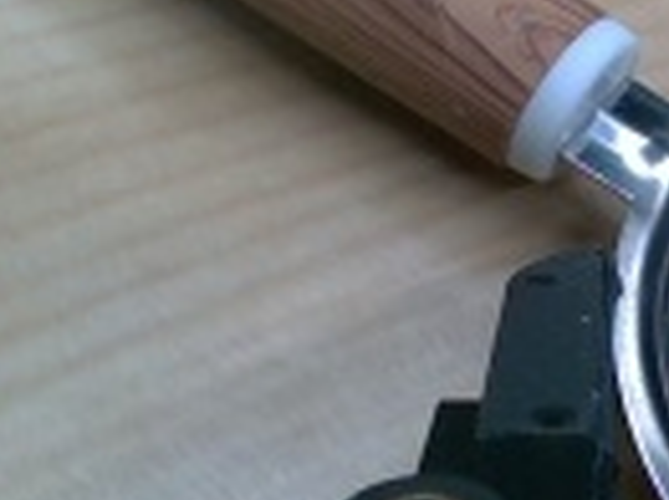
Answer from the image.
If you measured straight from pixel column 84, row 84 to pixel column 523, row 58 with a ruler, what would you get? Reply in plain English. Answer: Just about 4.8 centimetres.
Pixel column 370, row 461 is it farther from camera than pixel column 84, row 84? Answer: No
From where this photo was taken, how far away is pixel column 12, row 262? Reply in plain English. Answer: About 11.4 centimetres.
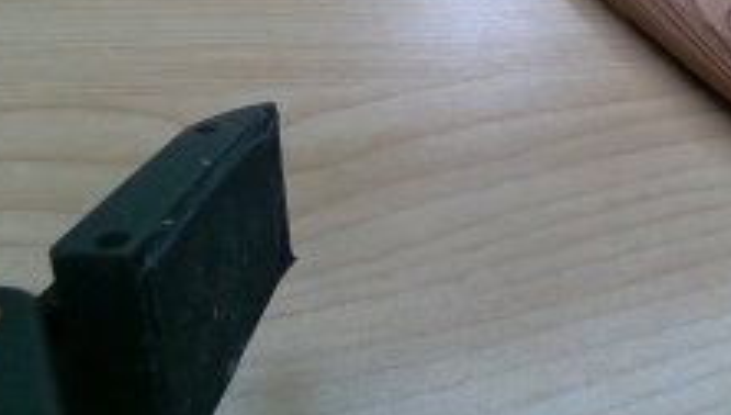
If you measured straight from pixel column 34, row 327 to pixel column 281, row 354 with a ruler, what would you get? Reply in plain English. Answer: Just about 6.3 centimetres.
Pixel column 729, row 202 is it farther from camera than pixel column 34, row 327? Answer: Yes
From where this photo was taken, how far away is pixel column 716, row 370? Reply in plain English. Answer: About 12.2 centimetres.
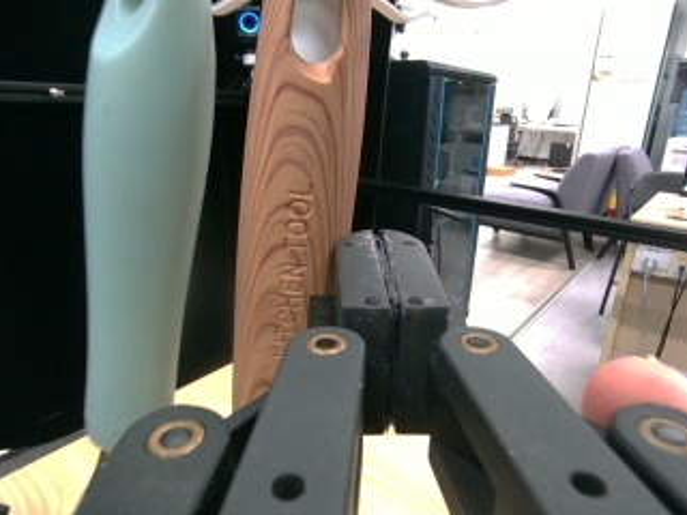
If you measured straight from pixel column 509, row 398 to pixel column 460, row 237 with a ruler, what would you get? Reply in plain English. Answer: Just about 217.7 centimetres.
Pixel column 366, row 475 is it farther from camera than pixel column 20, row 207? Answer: No
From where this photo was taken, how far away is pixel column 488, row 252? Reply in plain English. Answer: About 343.8 centimetres.
